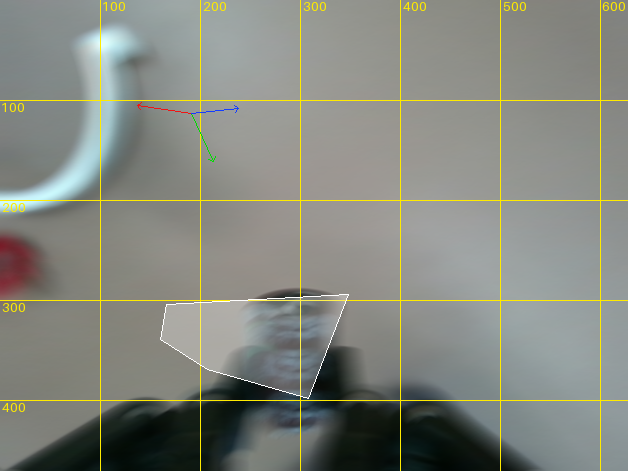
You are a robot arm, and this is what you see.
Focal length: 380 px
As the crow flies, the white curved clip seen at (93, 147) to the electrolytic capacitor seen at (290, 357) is 8.7 inches.
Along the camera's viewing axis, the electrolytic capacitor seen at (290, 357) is 5.3 inches out.
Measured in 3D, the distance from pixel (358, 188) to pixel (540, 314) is 7.4 inches.
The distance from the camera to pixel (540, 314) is 12.5 inches.
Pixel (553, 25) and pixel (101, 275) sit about 15.4 inches from each other.
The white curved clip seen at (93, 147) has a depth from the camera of 10.3 inches.
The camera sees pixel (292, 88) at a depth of 11.0 inches.
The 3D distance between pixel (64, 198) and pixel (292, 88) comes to 7.5 inches.
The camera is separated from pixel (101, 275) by 11.9 inches.
